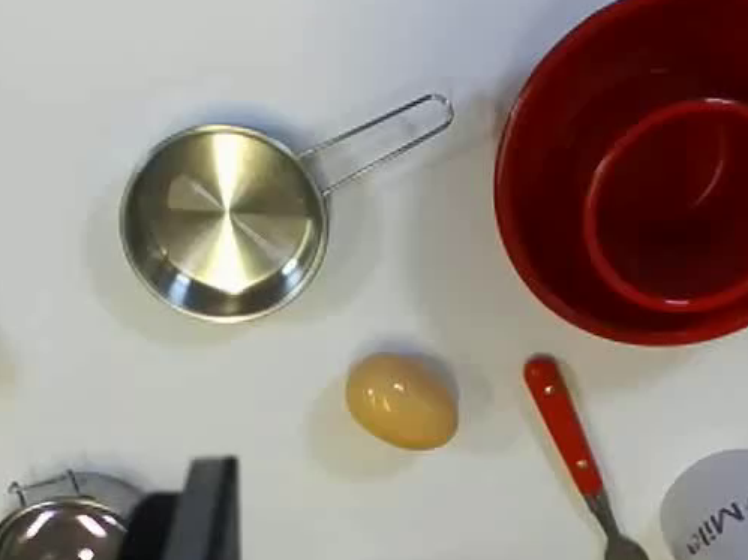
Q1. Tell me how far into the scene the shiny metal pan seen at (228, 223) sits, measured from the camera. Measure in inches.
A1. About 21.8 in.

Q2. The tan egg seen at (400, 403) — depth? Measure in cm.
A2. About 55.5 cm.

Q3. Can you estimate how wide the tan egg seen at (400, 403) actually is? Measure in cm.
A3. About 6.1 cm.

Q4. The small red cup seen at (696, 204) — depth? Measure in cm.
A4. About 52.9 cm.

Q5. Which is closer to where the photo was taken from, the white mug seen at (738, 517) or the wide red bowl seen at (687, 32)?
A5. The wide red bowl.

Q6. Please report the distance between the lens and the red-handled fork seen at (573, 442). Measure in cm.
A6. About 59.4 cm.

